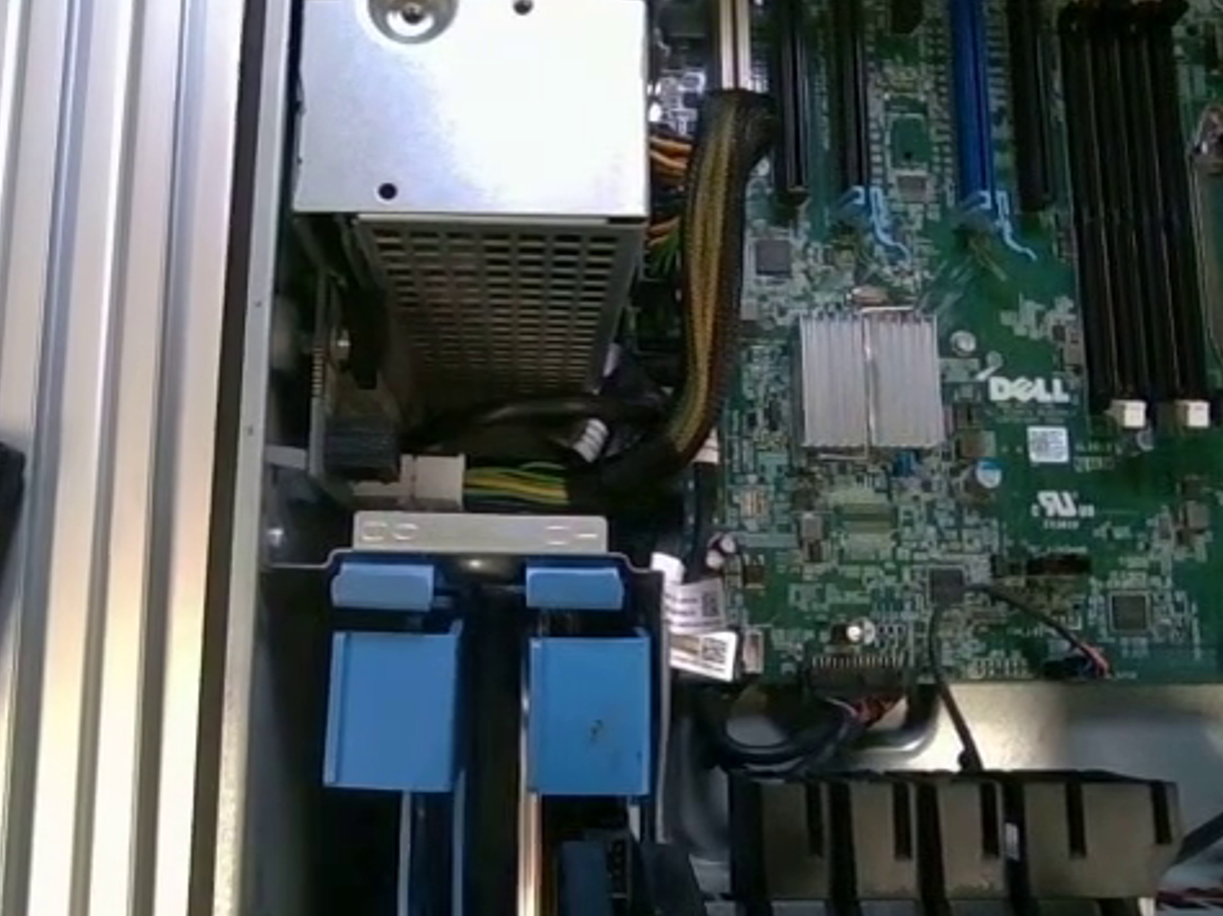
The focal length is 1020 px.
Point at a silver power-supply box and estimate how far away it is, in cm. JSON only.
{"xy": [473, 65], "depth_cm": 18.0}
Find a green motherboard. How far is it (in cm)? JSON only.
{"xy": [1183, 543], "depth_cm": 31.8}
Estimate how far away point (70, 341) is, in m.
0.344
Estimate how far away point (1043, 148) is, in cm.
33.6
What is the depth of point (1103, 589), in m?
0.314
